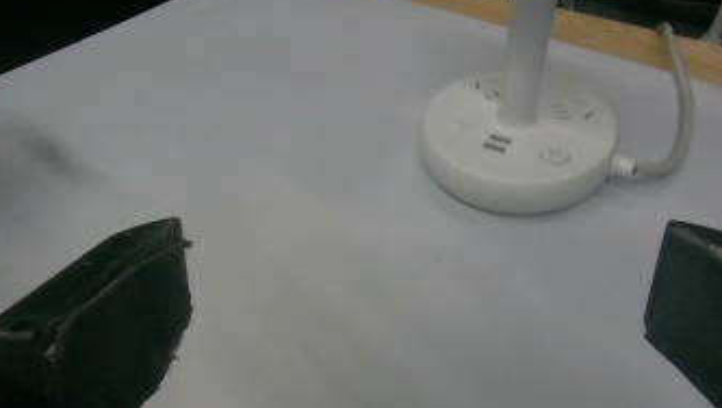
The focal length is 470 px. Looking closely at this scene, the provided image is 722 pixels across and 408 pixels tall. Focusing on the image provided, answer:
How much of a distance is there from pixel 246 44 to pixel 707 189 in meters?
0.393

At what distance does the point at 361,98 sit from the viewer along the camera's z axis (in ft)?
1.228

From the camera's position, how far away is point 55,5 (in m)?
0.566

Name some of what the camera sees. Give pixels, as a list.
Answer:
- white cord (686, 105)

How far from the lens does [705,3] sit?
174.4 cm

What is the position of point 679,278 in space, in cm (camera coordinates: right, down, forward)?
(5.4, 1.3, 7.8)

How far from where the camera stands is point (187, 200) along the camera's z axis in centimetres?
31.5

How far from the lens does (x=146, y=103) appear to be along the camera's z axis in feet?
1.330

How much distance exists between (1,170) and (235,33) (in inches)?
9.38

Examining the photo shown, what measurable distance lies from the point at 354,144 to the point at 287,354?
0.160 m

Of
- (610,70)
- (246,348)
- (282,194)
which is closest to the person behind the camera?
(246,348)

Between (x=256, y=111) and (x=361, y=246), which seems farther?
(x=256, y=111)

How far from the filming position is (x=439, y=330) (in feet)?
0.752

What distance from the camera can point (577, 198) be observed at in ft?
0.857

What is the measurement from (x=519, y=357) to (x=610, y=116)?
0.524ft

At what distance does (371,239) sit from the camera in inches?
10.77

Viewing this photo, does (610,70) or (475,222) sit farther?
(610,70)

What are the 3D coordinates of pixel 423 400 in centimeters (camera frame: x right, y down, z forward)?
(2.8, 8.7, 20.7)
